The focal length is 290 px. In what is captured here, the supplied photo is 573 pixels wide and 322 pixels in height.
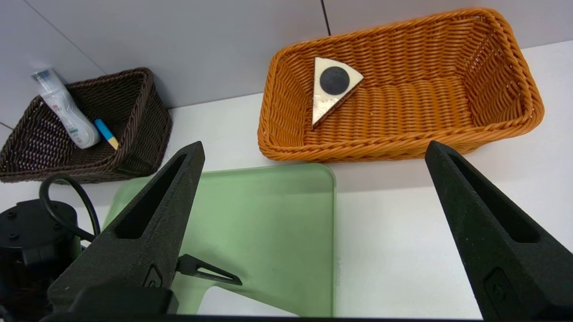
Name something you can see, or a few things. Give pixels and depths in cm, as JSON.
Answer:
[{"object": "tray", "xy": [268, 214], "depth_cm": 40.2}, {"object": "cake slice", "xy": [333, 87], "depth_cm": 39.6}]

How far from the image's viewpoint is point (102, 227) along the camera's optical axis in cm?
48.2

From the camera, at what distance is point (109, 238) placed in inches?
2.88

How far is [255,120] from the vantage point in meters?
0.505

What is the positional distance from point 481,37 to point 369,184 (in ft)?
0.752

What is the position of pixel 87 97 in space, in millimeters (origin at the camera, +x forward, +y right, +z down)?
(552, -387, -126)

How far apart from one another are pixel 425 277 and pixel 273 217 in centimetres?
19.5

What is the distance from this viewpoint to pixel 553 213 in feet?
0.991

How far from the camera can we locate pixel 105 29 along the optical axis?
438 millimetres

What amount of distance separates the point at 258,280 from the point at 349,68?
305 mm

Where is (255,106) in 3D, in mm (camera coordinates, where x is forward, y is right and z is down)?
(524, -60, -103)

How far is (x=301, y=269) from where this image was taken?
0.350 m

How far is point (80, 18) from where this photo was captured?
425 millimetres

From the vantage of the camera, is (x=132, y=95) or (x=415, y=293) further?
(x=132, y=95)

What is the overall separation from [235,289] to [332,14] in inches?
15.06

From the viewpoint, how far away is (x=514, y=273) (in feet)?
0.210

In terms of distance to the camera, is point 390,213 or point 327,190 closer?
point 390,213
